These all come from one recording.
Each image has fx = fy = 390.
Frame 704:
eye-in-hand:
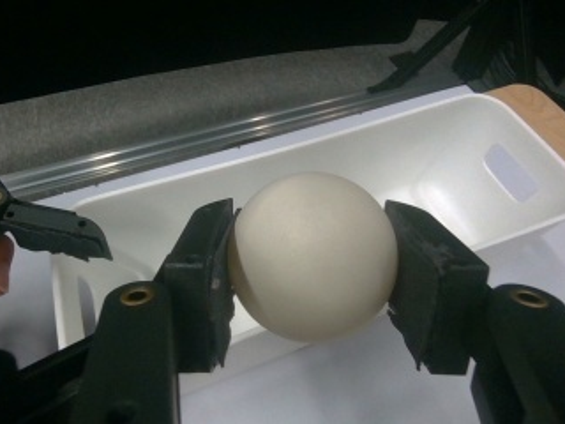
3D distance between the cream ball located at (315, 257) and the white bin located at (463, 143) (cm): 24.0
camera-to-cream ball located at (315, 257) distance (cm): 8.5
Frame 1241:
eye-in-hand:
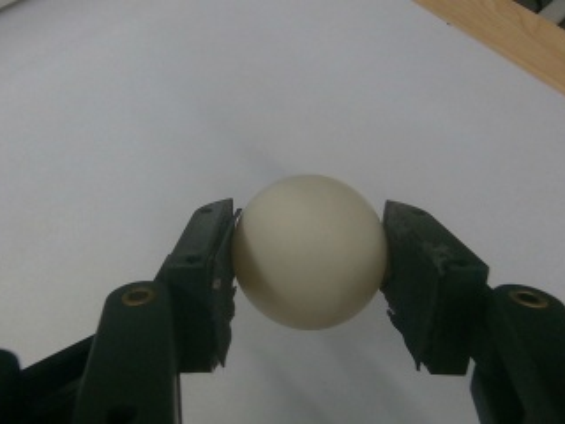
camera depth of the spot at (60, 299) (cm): 18.4
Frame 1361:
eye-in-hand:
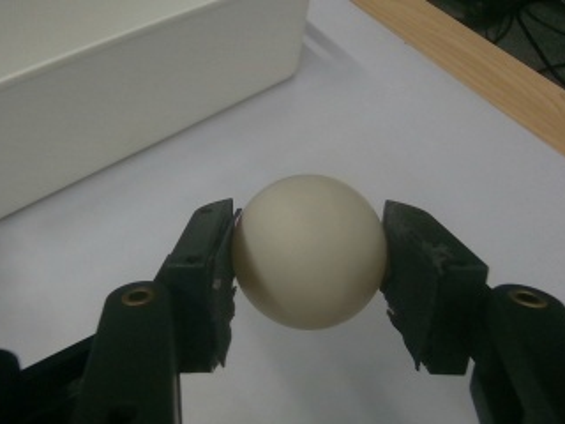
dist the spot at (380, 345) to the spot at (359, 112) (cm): 18.0
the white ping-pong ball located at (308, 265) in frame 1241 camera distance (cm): 8.8
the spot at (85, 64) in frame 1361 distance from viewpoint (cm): 19.4
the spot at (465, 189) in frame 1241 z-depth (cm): 23.4
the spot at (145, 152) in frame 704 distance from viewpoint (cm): 120.6
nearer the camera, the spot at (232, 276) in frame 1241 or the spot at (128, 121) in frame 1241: spot at (232, 276) in frame 1241
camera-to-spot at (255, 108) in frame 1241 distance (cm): 24.6
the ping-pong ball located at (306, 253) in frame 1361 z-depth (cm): 8.9
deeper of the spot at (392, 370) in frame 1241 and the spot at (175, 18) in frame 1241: spot at (175, 18) in frame 1241
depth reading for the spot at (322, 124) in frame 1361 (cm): 30.2
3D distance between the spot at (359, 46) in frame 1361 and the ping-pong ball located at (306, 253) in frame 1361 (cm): 31.3
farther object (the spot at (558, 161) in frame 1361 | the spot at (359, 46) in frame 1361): spot at (359, 46) in frame 1361
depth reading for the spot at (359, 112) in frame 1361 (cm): 31.1
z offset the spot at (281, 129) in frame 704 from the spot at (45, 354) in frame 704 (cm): 100.0
